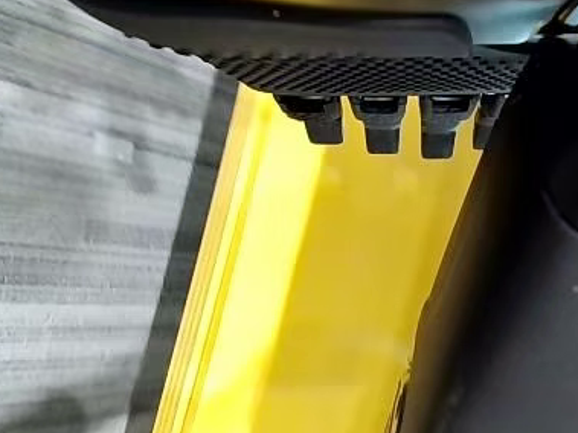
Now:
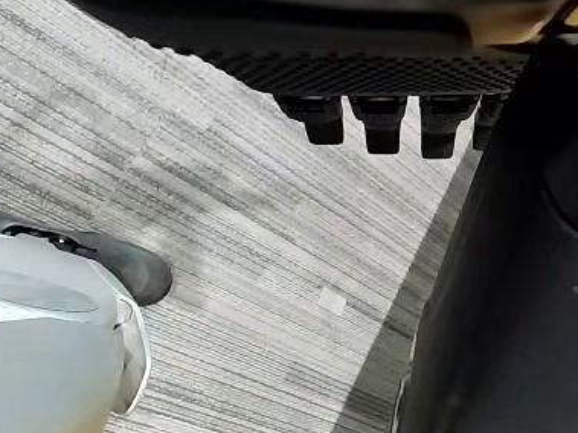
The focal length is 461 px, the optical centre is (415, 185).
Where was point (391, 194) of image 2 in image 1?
hidden
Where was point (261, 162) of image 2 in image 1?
out of view
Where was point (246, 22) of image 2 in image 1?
on the gripper
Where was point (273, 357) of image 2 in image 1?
[68, 213]
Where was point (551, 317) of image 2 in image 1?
on the gripper
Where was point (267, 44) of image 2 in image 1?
on the gripper
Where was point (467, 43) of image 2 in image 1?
on the gripper
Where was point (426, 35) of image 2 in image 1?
on the gripper
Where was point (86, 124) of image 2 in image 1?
out of view
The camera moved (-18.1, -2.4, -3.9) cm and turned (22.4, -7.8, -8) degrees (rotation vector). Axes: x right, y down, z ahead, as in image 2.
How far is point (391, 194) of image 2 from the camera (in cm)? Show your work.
Match in image 1: hidden, so can't triangulate
Estimated depth ~ 73.9 cm
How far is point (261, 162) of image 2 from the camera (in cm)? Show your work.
Match in image 1: out of view, so can't triangulate
Estimated depth ~ 61.8 cm
